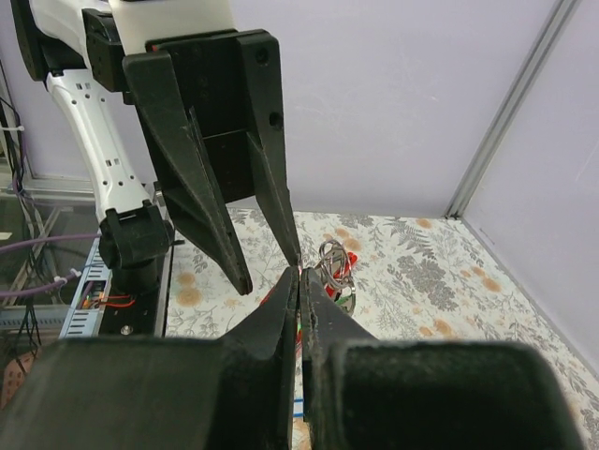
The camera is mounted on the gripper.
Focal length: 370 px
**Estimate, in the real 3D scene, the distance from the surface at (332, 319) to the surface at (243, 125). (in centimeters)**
about 14.5 centimeters

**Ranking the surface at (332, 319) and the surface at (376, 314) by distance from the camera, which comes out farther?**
the surface at (376, 314)

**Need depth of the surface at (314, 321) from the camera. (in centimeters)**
about 9.1 centimeters

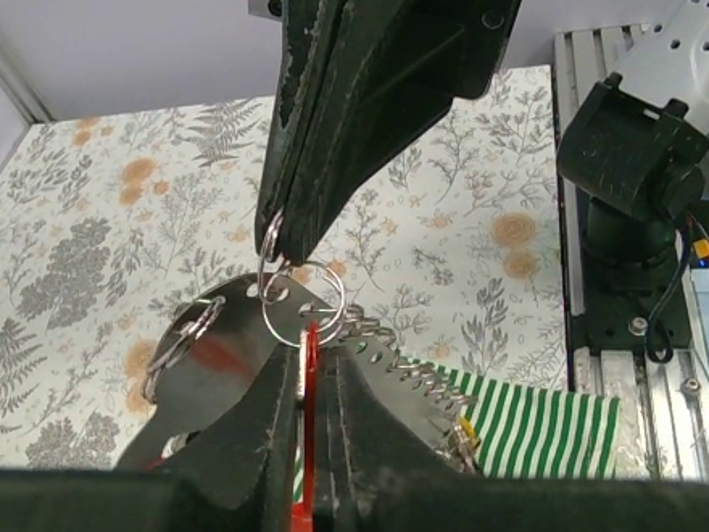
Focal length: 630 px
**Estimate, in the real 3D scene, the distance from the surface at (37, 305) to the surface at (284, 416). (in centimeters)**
about 63.8 centimeters

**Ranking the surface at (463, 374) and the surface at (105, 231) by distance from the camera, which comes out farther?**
the surface at (105, 231)

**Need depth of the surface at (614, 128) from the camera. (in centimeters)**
about 42.0 centimeters

